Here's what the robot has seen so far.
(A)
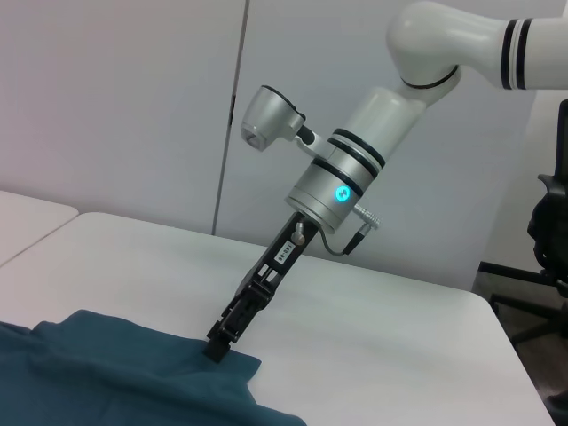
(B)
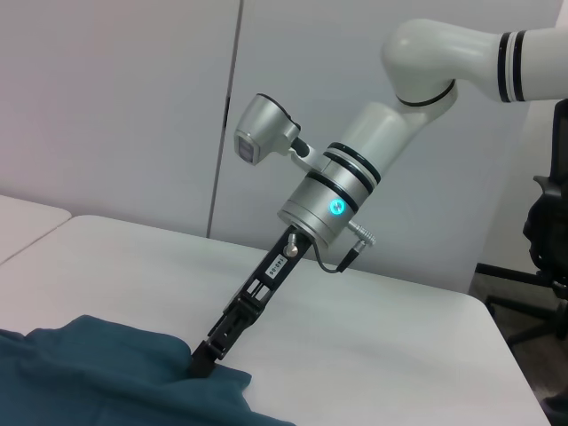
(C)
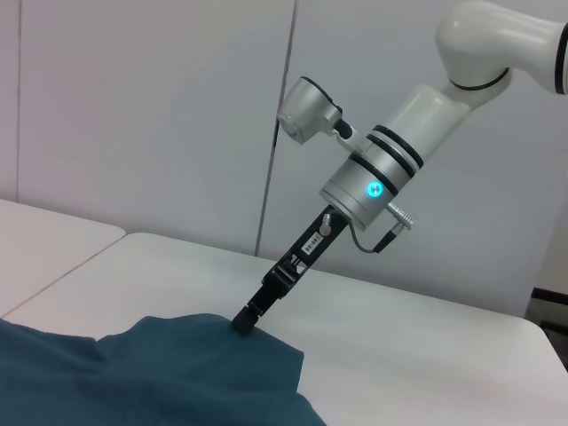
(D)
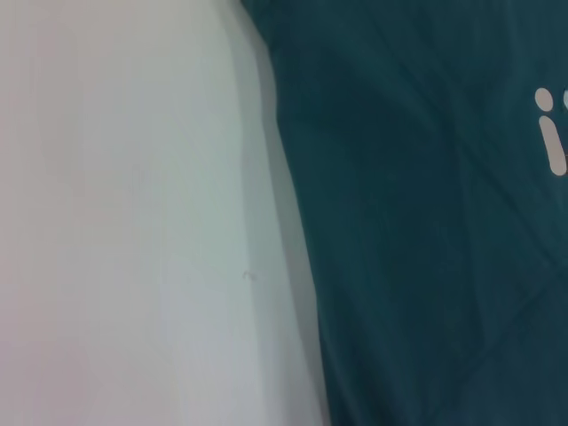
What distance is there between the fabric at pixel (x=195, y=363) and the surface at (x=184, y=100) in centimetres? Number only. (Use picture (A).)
38.0
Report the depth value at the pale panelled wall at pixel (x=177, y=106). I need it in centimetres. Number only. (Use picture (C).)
74.1
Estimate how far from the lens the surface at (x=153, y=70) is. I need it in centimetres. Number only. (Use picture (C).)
73.3
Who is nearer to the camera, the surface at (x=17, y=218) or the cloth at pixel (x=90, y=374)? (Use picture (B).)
cloth at pixel (x=90, y=374)
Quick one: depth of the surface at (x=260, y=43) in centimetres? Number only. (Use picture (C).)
69.6
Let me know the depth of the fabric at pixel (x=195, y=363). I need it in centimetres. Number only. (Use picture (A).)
48.0
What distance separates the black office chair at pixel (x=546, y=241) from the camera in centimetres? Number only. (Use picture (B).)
186.9
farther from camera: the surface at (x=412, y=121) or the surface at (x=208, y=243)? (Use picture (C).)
surface at (x=208, y=243)
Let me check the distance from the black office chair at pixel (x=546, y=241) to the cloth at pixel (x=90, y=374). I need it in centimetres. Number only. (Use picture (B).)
179.6
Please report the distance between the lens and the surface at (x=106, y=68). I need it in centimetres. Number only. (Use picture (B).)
71.5
